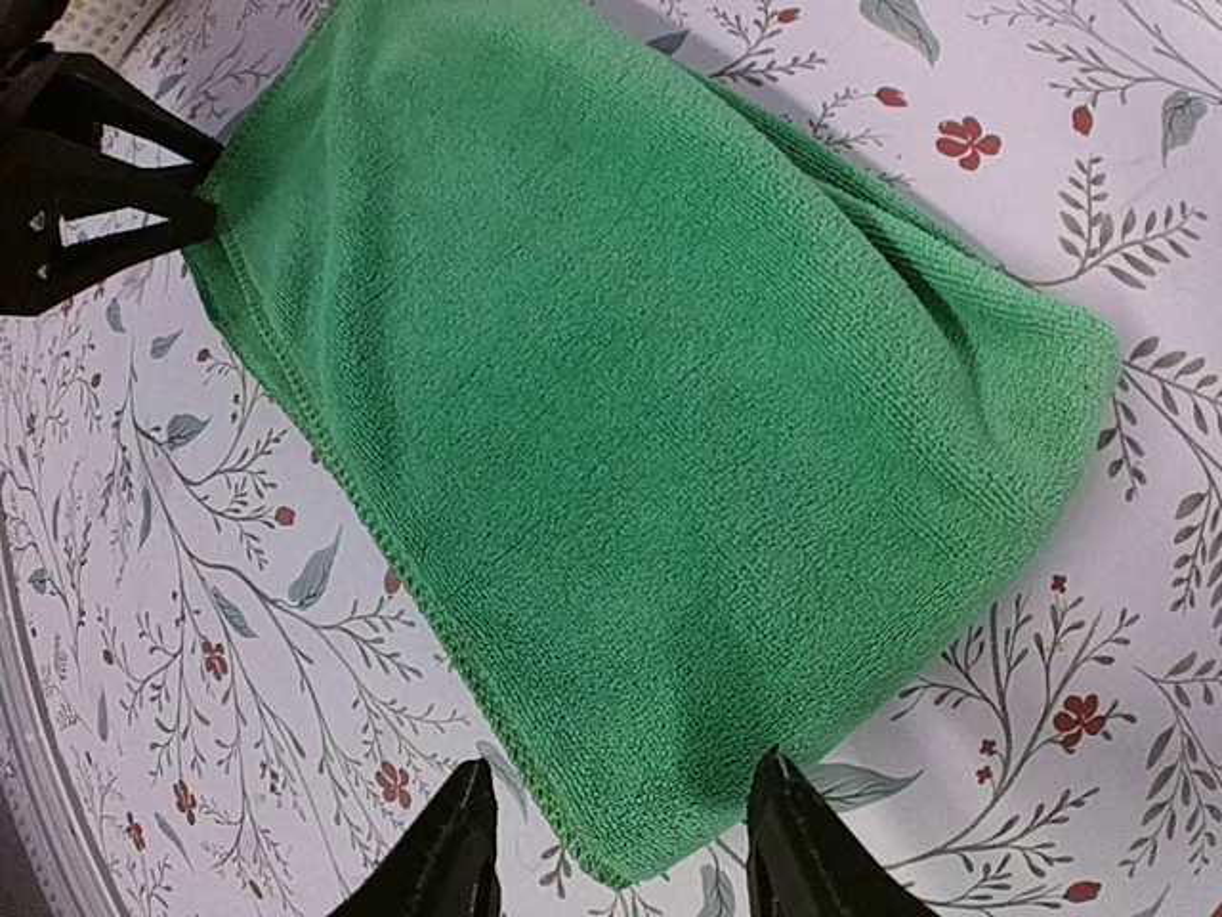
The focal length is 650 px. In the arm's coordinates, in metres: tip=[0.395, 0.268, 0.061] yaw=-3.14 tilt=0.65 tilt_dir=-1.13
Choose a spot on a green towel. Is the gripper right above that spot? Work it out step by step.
Green towel: pixel (697, 438)
Going straight down, the gripper lands at: (666, 738)
Offset right in the picture ≈ 0.006 m
Offset up in the picture ≈ 0.061 m
Picture right, in the arm's axes = (cos(yaw), sin(yaw)) = (cos(-3.14), sin(-3.14)) = (-1.000, -0.002)
Picture up, in the arm's axes = (-sin(yaw), cos(yaw)) = (0.002, -1.000)
Move = offset right × picture right + offset up × picture up = 0.006 × (-1.000, -0.002) + 0.061 × (0.002, -1.000) = (-0.006, -0.061) m
New position = tip + move = (0.395, 0.268) + (-0.006, -0.061) = (0.389, 0.207) m
Length of the move = √((-0.006)² + (-0.061)²) = 0.061 m
Lined up (within 0.02 m)? 0.061 ≥ 0.02, so no
